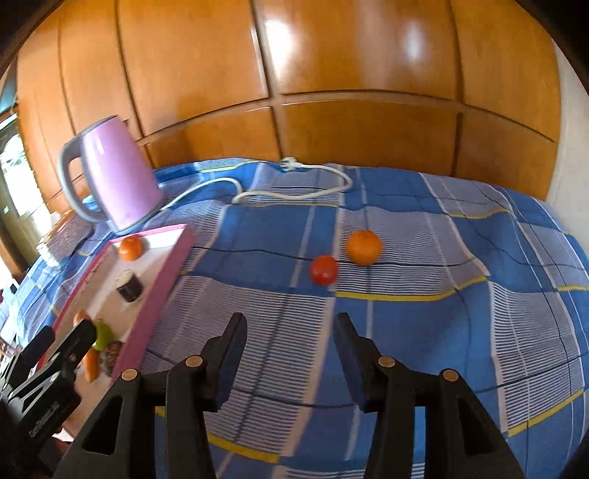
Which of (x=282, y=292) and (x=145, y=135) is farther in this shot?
(x=145, y=135)

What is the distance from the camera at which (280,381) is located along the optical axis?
0.506ft

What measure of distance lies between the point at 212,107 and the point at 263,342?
48.2 cm

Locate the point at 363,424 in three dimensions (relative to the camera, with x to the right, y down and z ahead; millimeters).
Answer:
(50, 113, 117)

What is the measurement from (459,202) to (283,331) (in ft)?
1.16

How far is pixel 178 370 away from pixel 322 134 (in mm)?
462

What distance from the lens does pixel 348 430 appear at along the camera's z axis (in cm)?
11.6

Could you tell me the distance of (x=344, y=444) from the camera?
0.11 meters

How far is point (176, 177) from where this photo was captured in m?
0.51

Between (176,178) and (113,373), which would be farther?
(176,178)

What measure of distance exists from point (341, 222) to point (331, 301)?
0.13 metres

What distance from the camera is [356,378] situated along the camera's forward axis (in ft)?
0.24

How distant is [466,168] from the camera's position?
363mm

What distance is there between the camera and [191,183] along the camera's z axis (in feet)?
1.61

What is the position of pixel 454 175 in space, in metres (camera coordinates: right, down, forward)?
(0.371, -0.184, 0.386)

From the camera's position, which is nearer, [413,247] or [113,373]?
[113,373]

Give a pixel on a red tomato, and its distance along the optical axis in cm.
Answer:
(324,270), 21.5 cm

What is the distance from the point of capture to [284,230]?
295 millimetres
